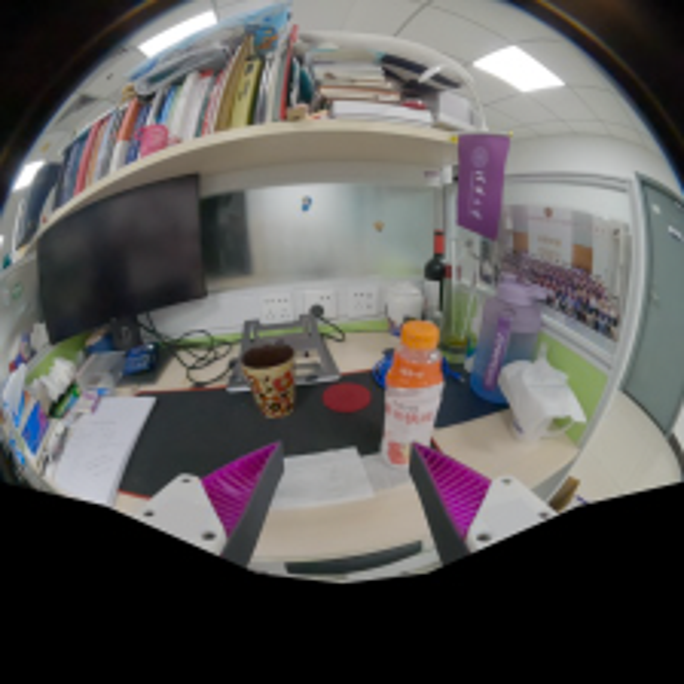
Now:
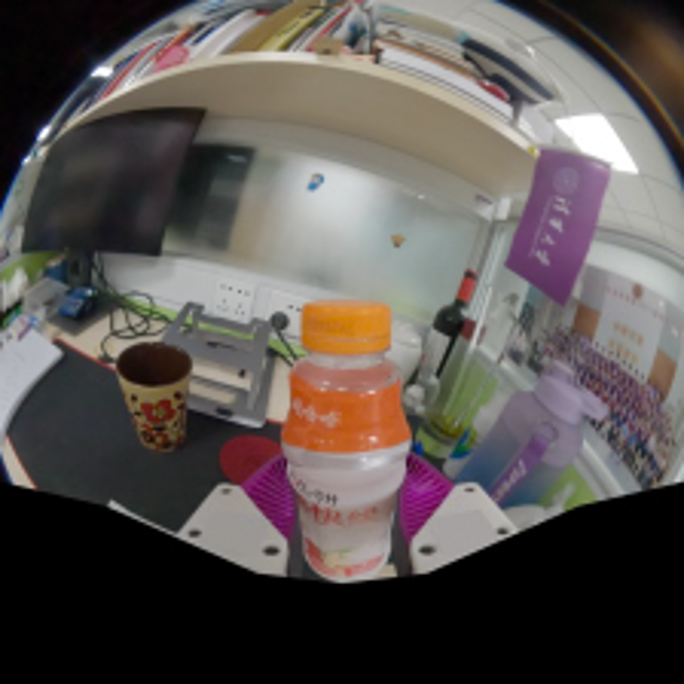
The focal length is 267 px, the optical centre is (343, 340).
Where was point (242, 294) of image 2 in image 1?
[282, 302]
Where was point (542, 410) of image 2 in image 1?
[502, 303]
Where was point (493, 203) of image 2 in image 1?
[438, 173]
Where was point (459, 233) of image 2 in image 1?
[421, 204]
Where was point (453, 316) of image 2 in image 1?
[437, 266]
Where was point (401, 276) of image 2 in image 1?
[390, 250]
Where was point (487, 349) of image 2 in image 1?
[465, 280]
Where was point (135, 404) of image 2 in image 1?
[267, 383]
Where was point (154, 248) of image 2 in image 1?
[201, 291]
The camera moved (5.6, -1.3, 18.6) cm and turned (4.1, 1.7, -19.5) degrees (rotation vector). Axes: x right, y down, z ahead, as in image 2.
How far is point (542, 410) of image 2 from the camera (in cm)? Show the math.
In image 1: (502, 303)
Lens distortion: too large to triangulate
Depth ≈ 19.4 cm
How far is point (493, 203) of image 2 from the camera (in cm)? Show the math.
In image 1: (438, 173)
Lens distortion: too large to triangulate
Depth ≈ 45.5 cm
